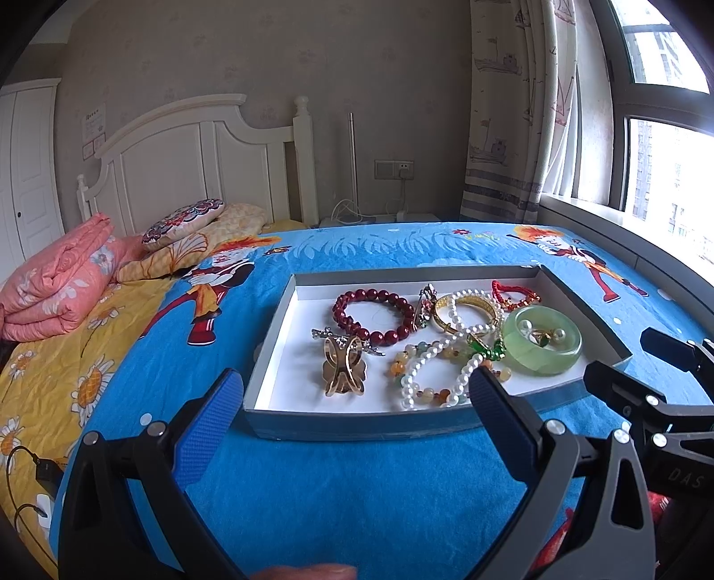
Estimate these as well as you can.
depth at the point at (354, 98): 966 millimeters
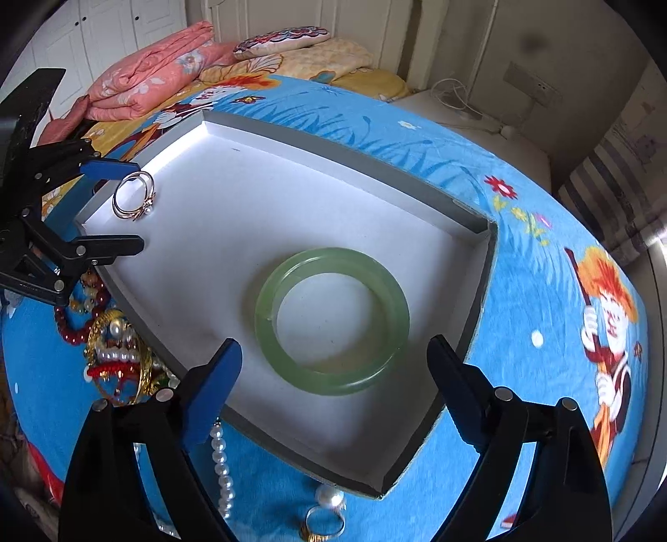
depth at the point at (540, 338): 141 millimeters
